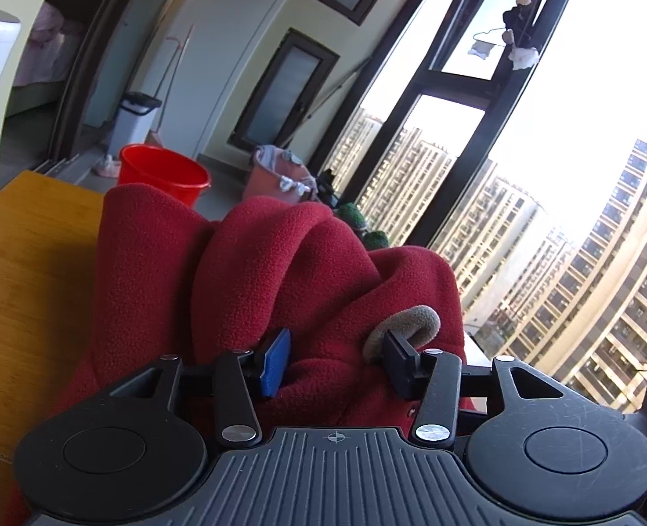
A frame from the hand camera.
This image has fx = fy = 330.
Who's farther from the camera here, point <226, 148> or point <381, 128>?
point <226, 148>
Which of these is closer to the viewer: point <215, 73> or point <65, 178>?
point <65, 178>
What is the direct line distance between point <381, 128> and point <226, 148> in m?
1.13
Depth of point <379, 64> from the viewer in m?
2.07
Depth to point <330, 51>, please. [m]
2.03
